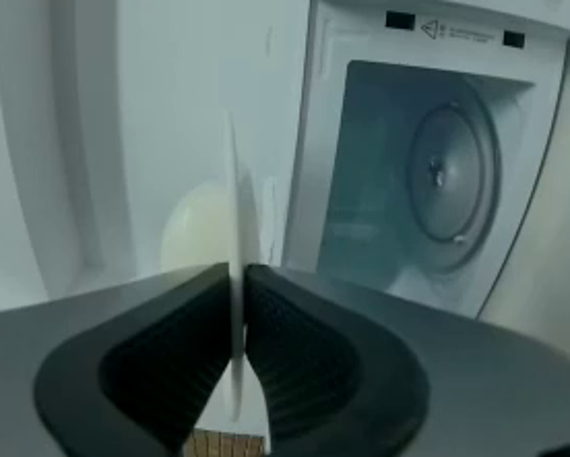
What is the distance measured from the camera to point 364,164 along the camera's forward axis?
53.9 centimetres

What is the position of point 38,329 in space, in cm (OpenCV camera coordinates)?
(-5.7, 2.8, 6.5)

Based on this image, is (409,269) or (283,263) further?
(409,269)

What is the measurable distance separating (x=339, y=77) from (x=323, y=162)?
0.067 m

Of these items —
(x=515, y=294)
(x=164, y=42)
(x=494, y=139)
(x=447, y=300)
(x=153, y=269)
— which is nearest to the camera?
(x=494, y=139)

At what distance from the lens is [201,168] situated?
1.987ft

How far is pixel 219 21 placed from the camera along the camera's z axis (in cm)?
44.2

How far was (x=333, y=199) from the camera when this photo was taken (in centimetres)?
56.1

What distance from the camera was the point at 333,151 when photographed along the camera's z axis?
0.236m

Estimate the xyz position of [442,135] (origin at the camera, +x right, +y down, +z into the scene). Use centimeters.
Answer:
(20.3, -10.6, 36.8)

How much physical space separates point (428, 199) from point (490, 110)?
156mm

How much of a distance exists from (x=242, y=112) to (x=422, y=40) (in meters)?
0.403

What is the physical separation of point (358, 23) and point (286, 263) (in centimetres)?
20.8

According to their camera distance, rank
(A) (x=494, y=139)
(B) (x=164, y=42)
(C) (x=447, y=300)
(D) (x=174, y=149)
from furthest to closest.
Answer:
(D) (x=174, y=149), (B) (x=164, y=42), (C) (x=447, y=300), (A) (x=494, y=139)

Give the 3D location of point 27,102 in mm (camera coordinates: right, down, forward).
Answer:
(-470, -195, 427)

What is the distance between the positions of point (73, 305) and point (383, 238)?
0.513m

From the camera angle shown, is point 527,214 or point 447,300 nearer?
point 527,214

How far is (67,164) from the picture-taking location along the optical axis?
594mm

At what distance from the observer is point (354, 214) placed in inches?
22.33

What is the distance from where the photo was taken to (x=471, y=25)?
0.186m

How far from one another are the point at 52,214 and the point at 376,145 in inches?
26.52

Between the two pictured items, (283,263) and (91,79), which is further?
(91,79)

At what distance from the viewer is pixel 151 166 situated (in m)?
0.600
